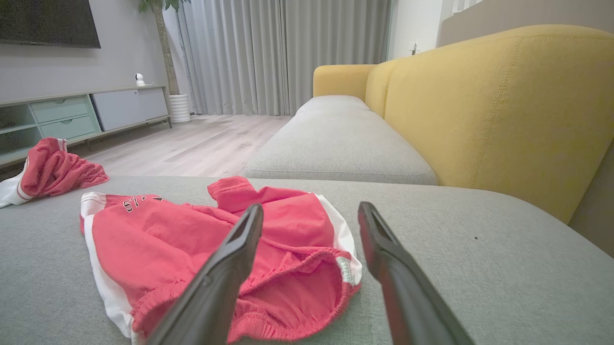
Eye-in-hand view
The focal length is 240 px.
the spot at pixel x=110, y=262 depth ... 0.23 m.
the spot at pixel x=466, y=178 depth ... 0.59 m.
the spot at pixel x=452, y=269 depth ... 0.25 m.
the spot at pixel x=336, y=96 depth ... 2.42 m.
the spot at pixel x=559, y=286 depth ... 0.23 m.
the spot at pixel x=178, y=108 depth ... 3.11 m.
